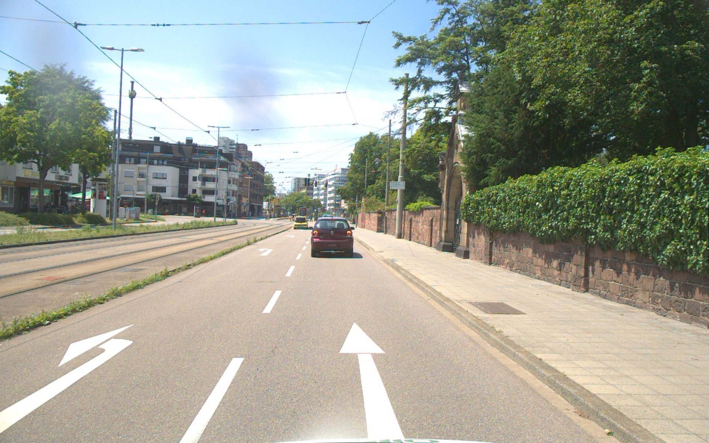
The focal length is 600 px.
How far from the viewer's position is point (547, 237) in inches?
551

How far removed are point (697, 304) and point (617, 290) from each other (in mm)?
2316

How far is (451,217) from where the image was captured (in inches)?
1013

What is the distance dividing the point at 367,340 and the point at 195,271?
9945 millimetres

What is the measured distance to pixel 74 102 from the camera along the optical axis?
45.5 metres

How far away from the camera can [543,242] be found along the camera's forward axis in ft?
47.8

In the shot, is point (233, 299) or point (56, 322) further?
point (233, 299)

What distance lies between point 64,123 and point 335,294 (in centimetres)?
4064

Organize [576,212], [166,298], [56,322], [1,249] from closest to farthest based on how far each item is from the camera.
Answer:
1. [56,322]
2. [166,298]
3. [576,212]
4. [1,249]

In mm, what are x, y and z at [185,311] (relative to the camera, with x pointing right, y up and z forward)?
(-2756, -1403, 9409)

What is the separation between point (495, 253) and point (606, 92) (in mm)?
5486

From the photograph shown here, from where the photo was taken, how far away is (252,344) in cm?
701

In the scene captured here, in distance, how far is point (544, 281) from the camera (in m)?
13.7

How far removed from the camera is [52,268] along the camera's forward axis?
15.0 meters

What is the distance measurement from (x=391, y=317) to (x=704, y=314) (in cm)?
440

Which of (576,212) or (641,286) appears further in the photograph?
(576,212)

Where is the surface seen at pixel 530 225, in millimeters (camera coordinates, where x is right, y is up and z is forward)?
(4178, -166, 14617)

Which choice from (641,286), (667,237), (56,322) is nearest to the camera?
(56,322)

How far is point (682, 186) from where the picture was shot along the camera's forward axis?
846 centimetres

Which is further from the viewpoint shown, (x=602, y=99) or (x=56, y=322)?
(x=602, y=99)

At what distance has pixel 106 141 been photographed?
53.5 m

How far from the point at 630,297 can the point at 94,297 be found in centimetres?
926

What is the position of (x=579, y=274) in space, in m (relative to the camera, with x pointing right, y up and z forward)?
(4.50, -1.11, 12.20)
